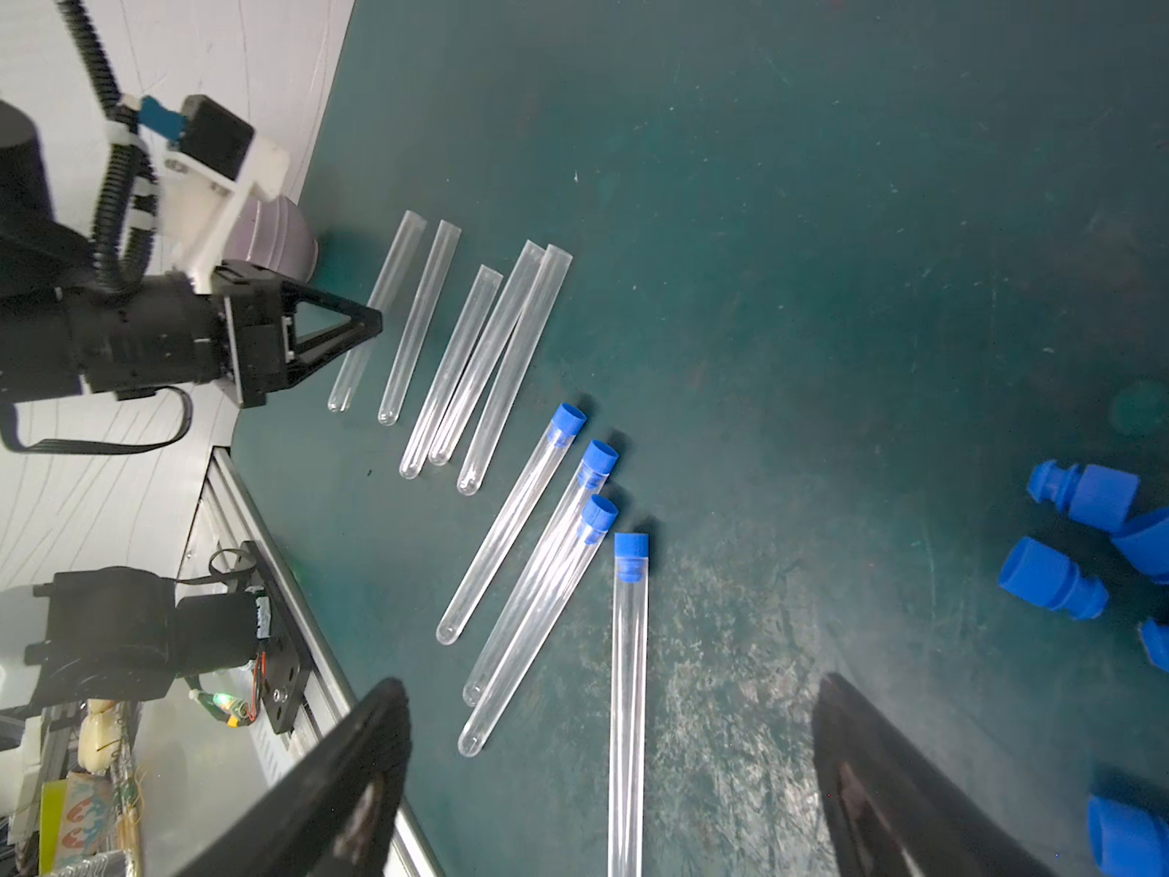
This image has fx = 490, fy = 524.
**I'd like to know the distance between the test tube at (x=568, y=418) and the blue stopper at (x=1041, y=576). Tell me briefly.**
approx 19.0 centimetres

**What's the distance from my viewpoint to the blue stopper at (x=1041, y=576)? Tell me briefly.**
Depth: 13.6 centimetres.

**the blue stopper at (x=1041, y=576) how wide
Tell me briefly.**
Around 1.4 centimetres across.

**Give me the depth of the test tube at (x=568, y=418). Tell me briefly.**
The depth is 25.9 centimetres.

